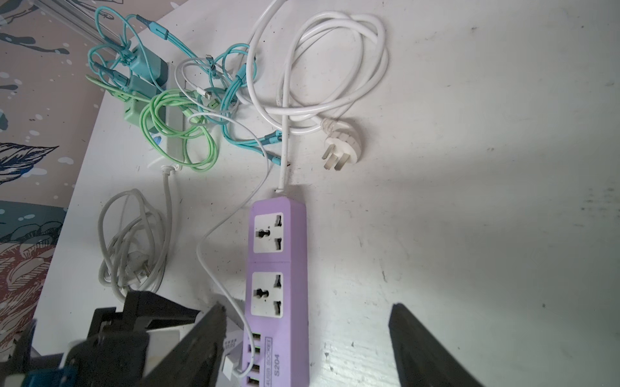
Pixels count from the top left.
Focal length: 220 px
- the purple power strip side relative to gripper (left/right): left
- hand-cam up/down offset from the gripper's centerline to the plug located at column 343, row 151: 1 in up
- required lateral move for the plug located at column 343, row 151: right
